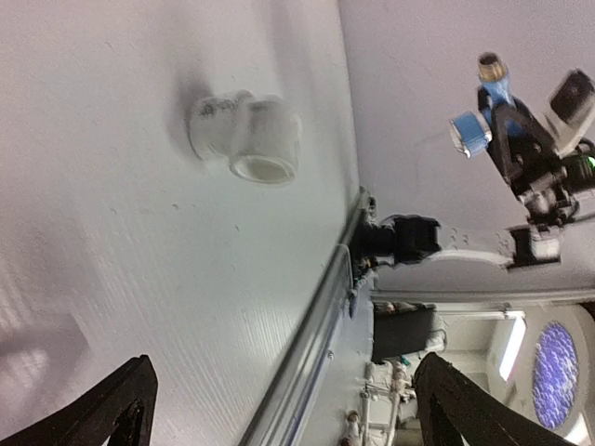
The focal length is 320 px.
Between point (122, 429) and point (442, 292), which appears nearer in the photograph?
point (122, 429)

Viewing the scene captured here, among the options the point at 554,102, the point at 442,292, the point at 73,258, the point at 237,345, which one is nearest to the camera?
the point at 73,258

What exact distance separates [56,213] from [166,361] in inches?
3.59

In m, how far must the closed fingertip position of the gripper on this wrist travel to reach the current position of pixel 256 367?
0.153

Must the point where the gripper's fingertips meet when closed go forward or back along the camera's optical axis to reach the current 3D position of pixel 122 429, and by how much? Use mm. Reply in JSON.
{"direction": "back", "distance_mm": 18}

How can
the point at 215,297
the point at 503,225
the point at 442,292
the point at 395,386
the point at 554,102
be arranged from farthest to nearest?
the point at 395,386 → the point at 442,292 → the point at 503,225 → the point at 554,102 → the point at 215,297

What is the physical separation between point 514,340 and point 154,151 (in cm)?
526.1

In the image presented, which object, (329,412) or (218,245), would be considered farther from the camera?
(329,412)

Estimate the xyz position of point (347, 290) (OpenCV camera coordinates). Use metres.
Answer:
(0.093, 0.119, 0.501)

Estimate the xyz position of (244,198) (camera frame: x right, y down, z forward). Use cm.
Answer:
(-3.1, -1.3, 21.4)

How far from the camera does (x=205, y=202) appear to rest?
0.571 ft

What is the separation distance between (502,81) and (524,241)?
46.1cm

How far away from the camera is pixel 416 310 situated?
1.409 m

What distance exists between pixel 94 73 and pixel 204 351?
0.154 meters

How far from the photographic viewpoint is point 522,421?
0.162ft

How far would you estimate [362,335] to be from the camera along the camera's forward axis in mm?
736

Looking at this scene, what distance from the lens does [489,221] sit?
0.675m

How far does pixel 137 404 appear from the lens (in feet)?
0.265

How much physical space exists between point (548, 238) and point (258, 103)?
42.7 centimetres

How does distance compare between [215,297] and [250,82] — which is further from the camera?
[250,82]

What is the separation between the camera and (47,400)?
0.250 ft

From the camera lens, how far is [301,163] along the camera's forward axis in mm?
323

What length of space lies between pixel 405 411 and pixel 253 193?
2.906 meters

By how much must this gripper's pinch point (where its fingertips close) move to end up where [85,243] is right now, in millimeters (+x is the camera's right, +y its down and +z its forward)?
(-76, -42, 7)

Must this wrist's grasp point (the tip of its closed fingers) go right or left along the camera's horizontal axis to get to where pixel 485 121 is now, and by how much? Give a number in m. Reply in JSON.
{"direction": "right", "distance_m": 0.174}

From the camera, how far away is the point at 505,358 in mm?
3875

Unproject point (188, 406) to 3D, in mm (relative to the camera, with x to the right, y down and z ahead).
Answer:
(-57, 107, 151)
